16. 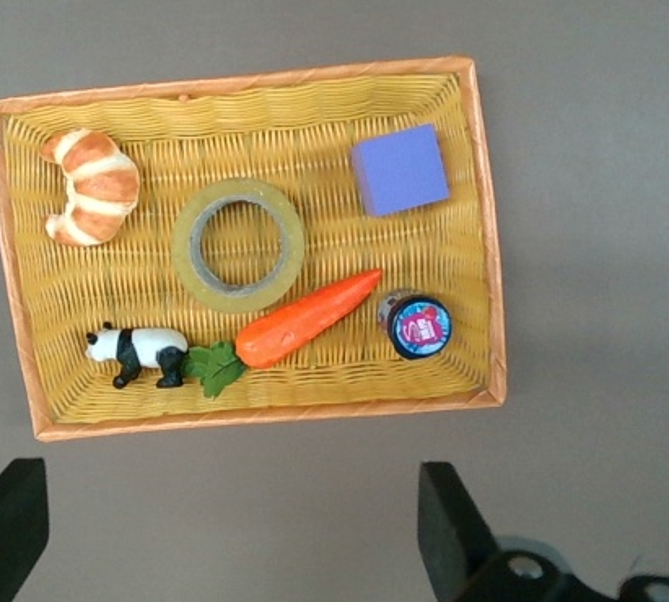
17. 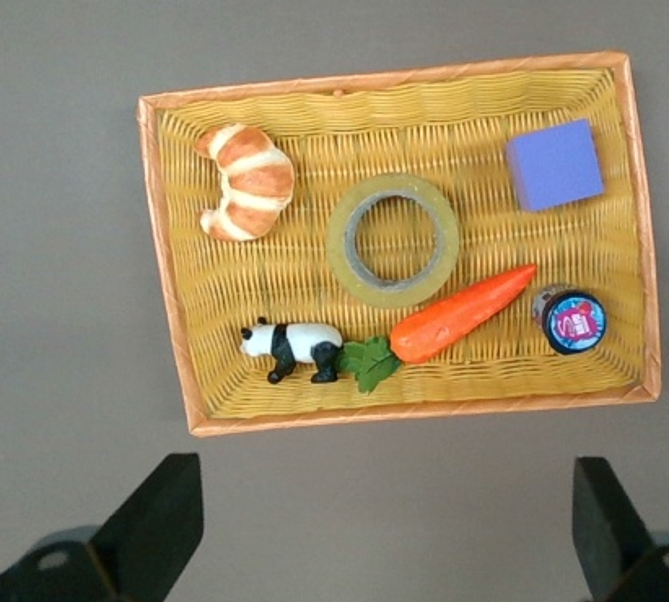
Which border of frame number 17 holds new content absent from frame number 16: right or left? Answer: left
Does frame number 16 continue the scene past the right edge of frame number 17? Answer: yes
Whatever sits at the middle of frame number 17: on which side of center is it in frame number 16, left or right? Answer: left
